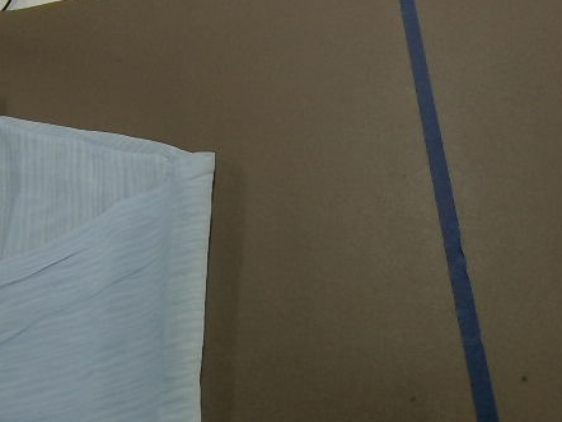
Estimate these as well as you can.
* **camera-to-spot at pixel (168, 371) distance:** 304mm
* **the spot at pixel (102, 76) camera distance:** 446mm
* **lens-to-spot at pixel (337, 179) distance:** 366mm
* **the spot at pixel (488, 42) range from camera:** 400mm
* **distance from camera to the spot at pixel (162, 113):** 418mm
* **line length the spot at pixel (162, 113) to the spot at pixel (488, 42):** 226mm
